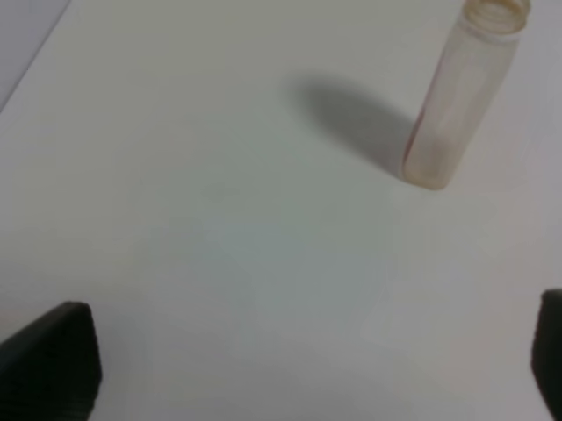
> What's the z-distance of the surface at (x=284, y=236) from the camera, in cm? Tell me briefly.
Relative to the camera, the surface at (x=284, y=236) sits at a depth of 41.1 centimetres.
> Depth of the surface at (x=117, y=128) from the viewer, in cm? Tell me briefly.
The estimated depth of the surface at (x=117, y=128) from the camera is 45.8 centimetres.
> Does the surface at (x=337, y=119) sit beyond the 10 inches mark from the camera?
yes
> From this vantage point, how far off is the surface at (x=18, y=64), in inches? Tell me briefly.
The estimated depth of the surface at (x=18, y=64) from the camera is 18.9 inches.
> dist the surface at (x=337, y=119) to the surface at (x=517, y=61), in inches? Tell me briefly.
Between the surface at (x=337, y=119) and the surface at (x=517, y=61), the distance is 8.2 inches.
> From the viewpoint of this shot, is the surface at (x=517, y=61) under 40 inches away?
yes
